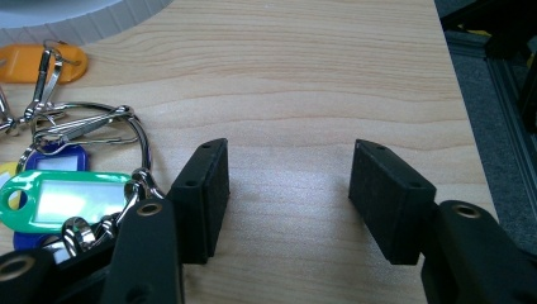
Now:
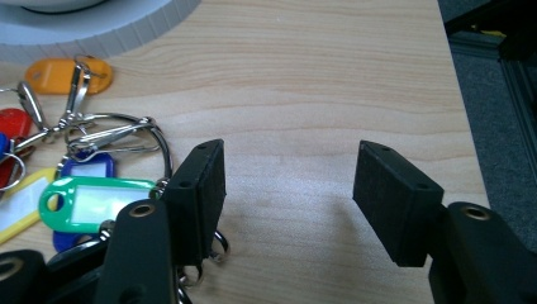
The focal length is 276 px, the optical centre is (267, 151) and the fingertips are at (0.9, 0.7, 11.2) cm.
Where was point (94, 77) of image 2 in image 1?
[67, 65]
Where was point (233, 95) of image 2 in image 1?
[219, 83]
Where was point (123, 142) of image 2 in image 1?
[98, 133]
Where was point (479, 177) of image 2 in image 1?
[479, 167]
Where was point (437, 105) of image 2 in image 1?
[433, 93]
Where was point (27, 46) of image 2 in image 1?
out of view
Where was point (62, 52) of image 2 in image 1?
[31, 37]
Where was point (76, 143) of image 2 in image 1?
[42, 134]
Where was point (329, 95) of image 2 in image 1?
[321, 83]
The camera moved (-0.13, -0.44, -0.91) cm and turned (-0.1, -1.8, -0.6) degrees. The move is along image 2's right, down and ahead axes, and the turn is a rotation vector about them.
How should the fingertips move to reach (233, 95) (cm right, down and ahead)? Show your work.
Same point in image 1: (219, 83)
Lens distortion: small
Without the rotation = (219, 83) rotated by (0.1, 1.8, 0.6) degrees = (229, 82)
Disparity in y = 82 - 95 = -13 px
Pixels from centre = 82 - 151 = -69 px
Depth = (focal length * move down - pixels from centre * move ahead) / disparity = (276 * (-0.44) - (-69) * (-0.91)) / (-13) = (-121.44 - 62.79) / (-13) = -184.23 / (-13) = 14.2 cm
Right of the camera = (x - centre x) * depth / focal length = (233 - 267) * 14.2 / 276 = -1.7 cm
Down from the camera = (y - centre y) * depth / focal length = (95 - 151) * 14.2 / 276 = -2.9 cm
Offset = (right, down, depth) - fingertips = (-1.7, -2.9, 14.2) - (0.9, 0.7, 11.2) = (-2.6, -3.6, 3.0) cm
Is that point where the fingertips would close? no
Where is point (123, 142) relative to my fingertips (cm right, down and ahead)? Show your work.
Same point in image 1: (98, 133)
Lens distortion: small
Without the rotation = (98, 133) rotated by (0.1, 1.8, 0.6) degrees = (110, 131)
Disparity in x = 110 - 123 = -13 px
Pixels from centre = 110 - 267 = -157 px
Depth = (focal length * move right - pixels from centre * move ahead) / disparity = (276 * (-0.13) - (-157) * (-0.91)) / (-13) = (-35.88 - 142.87) / (-13) = -178.75 / (-13) = 13.8 cm
Right of the camera = (x - centre x) * depth / focal length = (123 - 267) * 13.8 / 276 = -7.2 cm
Down from the camera = (y - centre y) * depth / focal length = (142 - 151) * 13.8 / 276 = -0.5 cm
Offset = (right, down, depth) - fingertips = (-7.2, -0.5, 13.8) - (0.9, 0.7, 11.2) = (-8.1, -1.2, 2.6) cm
Is that point where the fingertips would close? no
